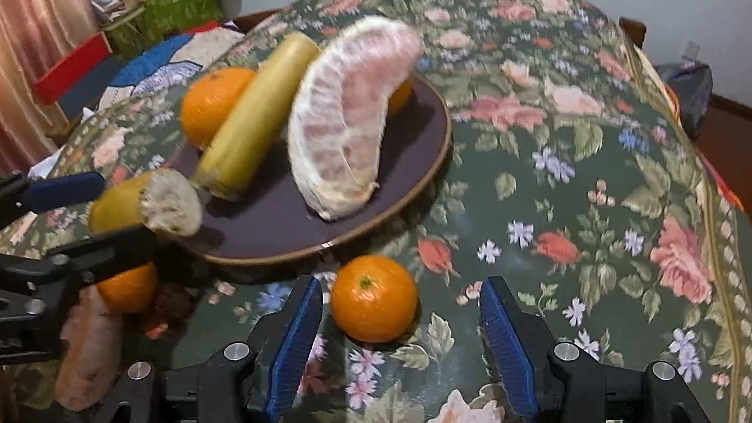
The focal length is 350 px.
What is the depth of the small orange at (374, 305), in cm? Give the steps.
Physical span ≈ 3.3 cm
Opposite edges: (374, 255), (374, 343)
Span in pixels = 343 − 255 = 88 px
Distance from the camera = focal length × physical span ÷ span in pixels = 350 × 3.3 ÷ 88 = 13.1 cm
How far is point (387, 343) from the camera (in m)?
0.130
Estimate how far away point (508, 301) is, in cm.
10.1
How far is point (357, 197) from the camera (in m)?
0.167
